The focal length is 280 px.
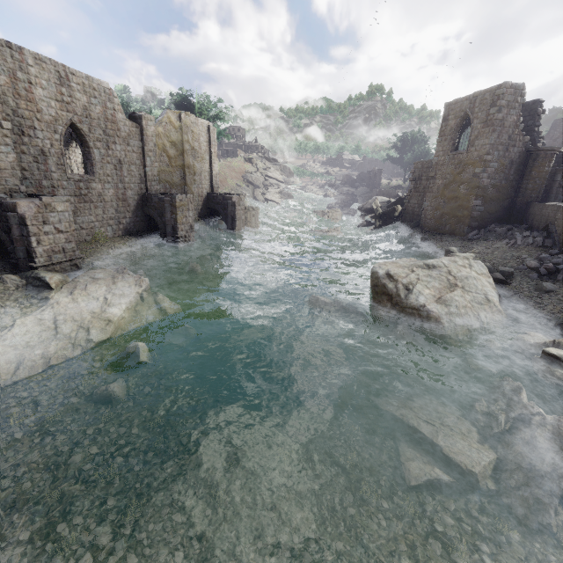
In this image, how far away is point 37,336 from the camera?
984 centimetres

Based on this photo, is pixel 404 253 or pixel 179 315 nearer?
pixel 179 315

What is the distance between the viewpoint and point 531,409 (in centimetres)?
781

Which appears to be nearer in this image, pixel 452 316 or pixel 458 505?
pixel 458 505

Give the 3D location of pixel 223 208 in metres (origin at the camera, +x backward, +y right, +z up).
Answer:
(-30.19, -6.18, 7.88)

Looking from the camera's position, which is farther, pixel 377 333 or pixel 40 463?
pixel 377 333

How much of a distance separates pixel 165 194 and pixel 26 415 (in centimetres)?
1710

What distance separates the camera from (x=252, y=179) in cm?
6338

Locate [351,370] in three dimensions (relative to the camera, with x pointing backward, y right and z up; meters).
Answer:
(-11.10, 2.76, -3.52)

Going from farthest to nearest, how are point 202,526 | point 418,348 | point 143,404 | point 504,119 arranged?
1. point 504,119
2. point 418,348
3. point 143,404
4. point 202,526

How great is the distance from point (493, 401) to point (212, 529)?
8.67 m

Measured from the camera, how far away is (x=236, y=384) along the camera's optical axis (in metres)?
9.91

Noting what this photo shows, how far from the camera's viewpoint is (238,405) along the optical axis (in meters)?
9.10

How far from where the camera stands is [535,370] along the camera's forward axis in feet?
33.1

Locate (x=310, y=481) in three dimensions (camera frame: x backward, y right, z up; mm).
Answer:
(-7023, 735, -4993)

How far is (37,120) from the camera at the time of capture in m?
14.8

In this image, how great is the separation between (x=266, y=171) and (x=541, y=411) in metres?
73.0

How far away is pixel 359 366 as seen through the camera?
1135cm

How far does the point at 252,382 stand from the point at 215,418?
6.35ft

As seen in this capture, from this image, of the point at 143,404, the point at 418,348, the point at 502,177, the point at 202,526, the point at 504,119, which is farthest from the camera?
the point at 502,177

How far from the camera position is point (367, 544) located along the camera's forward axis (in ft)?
19.1

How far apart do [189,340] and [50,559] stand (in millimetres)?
7119

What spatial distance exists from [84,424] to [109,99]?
65.3ft
